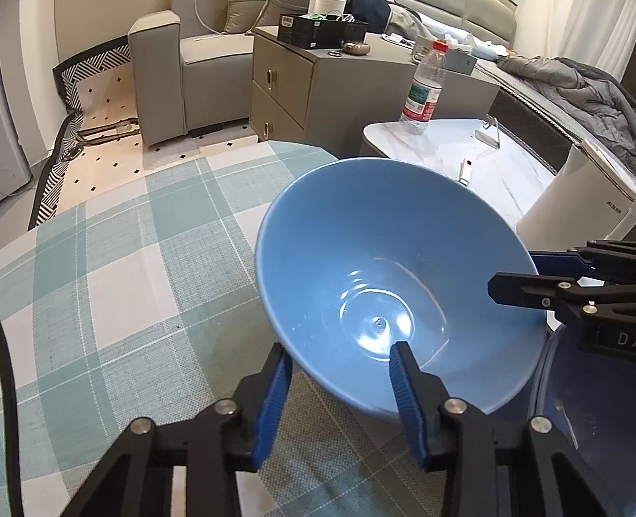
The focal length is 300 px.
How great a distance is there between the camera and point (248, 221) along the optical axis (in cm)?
25.7

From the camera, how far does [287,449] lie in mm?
152

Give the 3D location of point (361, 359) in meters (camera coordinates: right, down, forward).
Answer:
(0.027, 0.063, 0.176)

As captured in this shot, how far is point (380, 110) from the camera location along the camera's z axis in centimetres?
65.1

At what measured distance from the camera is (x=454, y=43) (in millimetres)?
584

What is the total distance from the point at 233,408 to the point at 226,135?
49.28 inches

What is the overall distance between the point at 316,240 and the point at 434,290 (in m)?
0.098

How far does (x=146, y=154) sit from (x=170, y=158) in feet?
0.440

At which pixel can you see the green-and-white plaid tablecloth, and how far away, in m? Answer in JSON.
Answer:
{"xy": [118, 267], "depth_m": 0.211}

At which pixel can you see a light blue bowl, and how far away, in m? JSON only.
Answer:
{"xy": [368, 252], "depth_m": 0.212}

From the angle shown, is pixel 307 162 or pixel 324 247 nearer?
pixel 324 247

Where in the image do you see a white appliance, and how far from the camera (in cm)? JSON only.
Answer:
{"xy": [584, 200], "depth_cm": 29.9}

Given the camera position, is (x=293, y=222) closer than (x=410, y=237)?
Yes

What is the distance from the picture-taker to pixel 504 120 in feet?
3.584

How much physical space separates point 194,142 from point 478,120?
3.510 ft

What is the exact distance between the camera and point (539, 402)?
0.092 meters

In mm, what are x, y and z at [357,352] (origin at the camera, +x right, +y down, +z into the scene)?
(25, 60, 182)

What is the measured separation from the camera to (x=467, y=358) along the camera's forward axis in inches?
6.40

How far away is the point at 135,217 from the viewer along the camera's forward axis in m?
0.245
